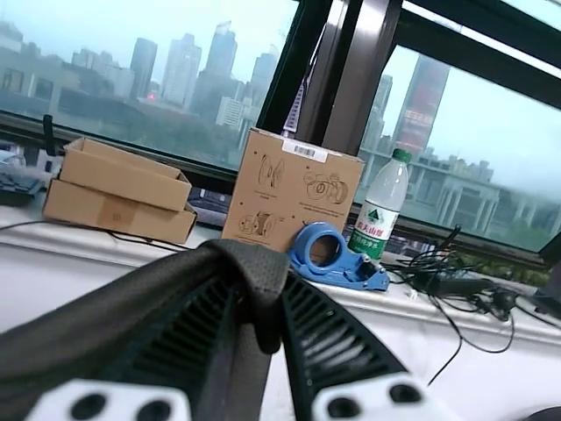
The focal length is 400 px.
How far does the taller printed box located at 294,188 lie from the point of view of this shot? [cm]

61.8 cm

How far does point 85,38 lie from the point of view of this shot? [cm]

78.1 cm

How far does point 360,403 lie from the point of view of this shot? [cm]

7.4 cm

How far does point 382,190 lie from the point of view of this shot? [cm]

68.9 cm

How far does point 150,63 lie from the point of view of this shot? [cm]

81.4 cm

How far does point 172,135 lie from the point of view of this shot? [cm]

85.9 cm

